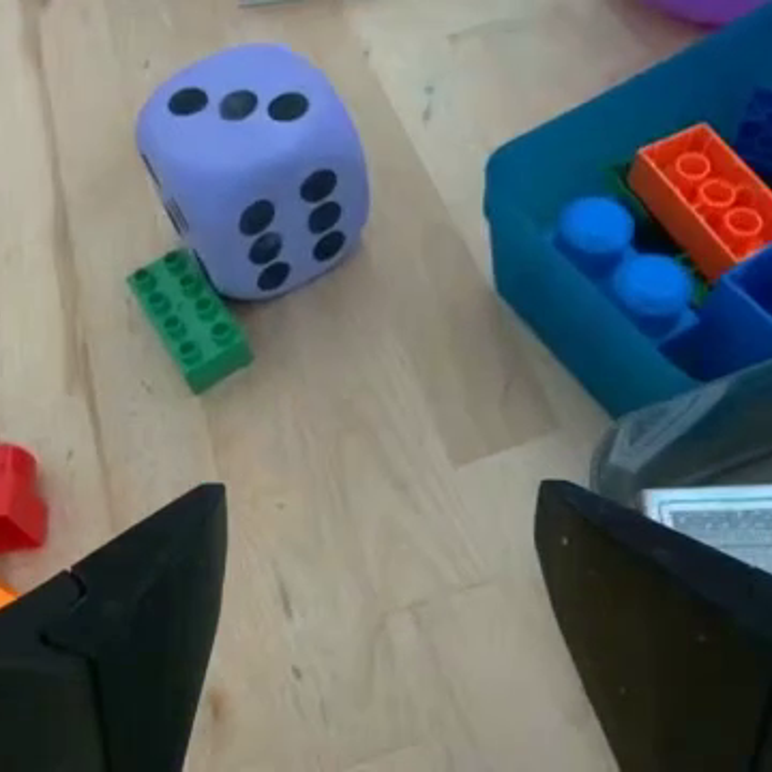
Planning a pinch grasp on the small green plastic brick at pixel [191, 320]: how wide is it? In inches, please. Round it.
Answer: 1 in
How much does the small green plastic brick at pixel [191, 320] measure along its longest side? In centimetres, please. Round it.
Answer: 6 cm end to end.
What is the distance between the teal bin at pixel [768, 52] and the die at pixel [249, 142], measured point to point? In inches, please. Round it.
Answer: About 9 in, straight-line.
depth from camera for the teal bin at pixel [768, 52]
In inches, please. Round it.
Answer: Depth: 12 in.
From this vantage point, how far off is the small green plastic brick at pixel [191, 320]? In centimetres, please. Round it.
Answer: It's roughly 30 cm from the lens.
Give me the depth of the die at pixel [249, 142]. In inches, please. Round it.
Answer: 11 in from the camera.
